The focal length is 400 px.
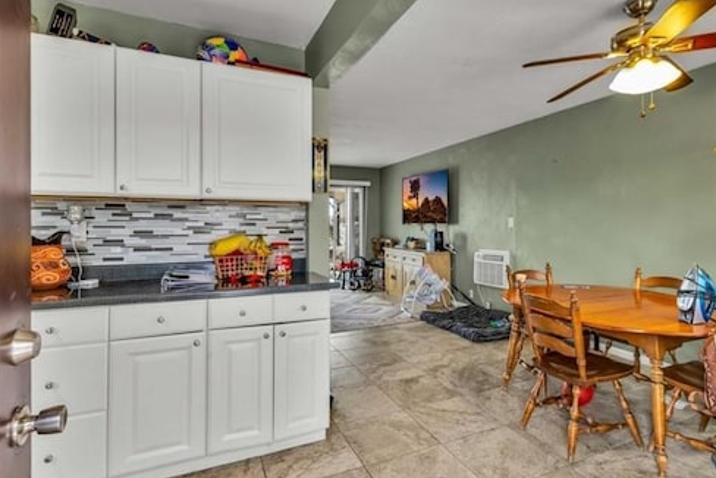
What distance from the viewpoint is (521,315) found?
2.72m

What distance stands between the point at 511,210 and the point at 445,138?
1358 mm

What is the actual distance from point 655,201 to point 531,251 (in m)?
1.49

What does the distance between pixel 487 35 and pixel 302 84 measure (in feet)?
3.79

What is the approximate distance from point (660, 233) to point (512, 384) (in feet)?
5.73

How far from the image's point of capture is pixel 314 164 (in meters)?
2.54

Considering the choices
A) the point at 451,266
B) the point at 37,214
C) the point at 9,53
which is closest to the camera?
the point at 9,53

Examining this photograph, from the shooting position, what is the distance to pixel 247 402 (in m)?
2.00

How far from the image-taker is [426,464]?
1.94 m

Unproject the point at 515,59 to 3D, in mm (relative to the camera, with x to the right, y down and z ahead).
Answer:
(1103, -1250, 2609)

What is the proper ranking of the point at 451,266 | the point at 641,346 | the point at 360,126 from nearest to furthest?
the point at 641,346
the point at 360,126
the point at 451,266

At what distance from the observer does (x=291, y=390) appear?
6.81 feet

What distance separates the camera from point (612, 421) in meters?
2.20

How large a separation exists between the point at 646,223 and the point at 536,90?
147 cm

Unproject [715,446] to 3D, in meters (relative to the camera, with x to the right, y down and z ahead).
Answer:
(1.80, 1.05, 1.82)

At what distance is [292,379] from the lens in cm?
208

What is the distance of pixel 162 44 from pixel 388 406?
2576 millimetres

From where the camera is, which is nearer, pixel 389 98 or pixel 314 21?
pixel 314 21

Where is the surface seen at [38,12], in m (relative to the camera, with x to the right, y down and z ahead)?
(-1.62, -1.17, 2.21)

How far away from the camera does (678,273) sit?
286 centimetres

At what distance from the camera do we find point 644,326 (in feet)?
5.59

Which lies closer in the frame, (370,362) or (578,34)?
(578,34)

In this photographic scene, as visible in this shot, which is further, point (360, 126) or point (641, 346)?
point (360, 126)
